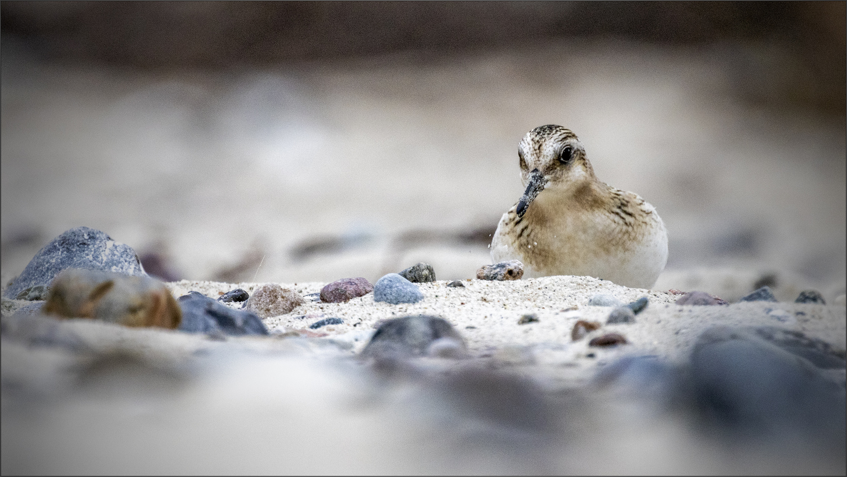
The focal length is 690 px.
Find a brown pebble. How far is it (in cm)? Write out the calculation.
Position in the image: (272, 300)
Opposite edges: (244, 305), (302, 298)
Size in pixels = √((302 − 244)² + (305 − 298)²) = 58 px
Physical size ≈ 2.3 cm
Distance = focal length × physical size ÷ size in pixels = 690 × 2.3 ÷ 58 = 27.4 cm
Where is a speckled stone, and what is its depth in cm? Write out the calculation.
Position in the image: (345, 290)
Opposite edges: (320, 295), (372, 285)
Size in pixels = √((372 − 320)² + (295 − 285)²) = 53 px
Physical size ≈ 2.2 cm
Distance = focal length × physical size ÷ size in pixels = 690 × 2.2 ÷ 53 = 28.6 cm
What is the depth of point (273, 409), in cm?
13.9
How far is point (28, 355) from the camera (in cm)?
14.4
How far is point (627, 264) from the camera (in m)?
0.335
